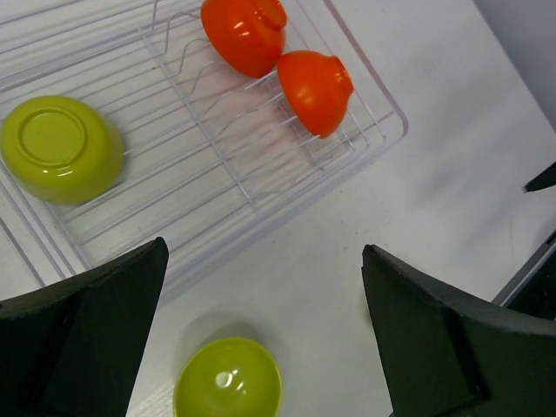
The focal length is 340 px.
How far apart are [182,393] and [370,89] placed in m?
0.49

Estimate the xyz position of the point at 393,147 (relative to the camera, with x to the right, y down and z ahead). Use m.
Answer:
(0.180, -0.095, 0.531)

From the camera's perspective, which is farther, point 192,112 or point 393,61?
point 393,61

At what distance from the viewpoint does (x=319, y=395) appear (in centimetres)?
42.8

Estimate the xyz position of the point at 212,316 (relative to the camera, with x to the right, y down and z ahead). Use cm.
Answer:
(-7.8, 12.9, 40.5)

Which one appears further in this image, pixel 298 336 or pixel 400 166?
pixel 400 166

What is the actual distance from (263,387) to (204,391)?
6.4cm

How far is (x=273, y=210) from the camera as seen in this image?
17.78 inches

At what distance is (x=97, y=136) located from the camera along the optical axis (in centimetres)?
33.6

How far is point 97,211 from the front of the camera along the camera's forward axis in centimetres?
38.5

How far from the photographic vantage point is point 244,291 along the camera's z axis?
0.42 m

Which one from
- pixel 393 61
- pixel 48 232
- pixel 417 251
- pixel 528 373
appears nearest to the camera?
pixel 528 373

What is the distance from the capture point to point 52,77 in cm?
39.4

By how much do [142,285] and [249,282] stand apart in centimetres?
30.8

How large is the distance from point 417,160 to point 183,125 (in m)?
0.36

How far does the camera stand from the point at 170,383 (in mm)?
378

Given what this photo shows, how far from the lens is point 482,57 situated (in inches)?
24.81

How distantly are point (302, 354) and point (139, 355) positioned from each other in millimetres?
344

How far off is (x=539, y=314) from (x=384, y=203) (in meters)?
0.33

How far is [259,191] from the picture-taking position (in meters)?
0.45

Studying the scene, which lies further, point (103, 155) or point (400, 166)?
point (400, 166)

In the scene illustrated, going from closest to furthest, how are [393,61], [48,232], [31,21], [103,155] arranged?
[103,155] → [48,232] → [31,21] → [393,61]

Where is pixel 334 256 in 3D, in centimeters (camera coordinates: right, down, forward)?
(7.8, 6.6, 46.7)
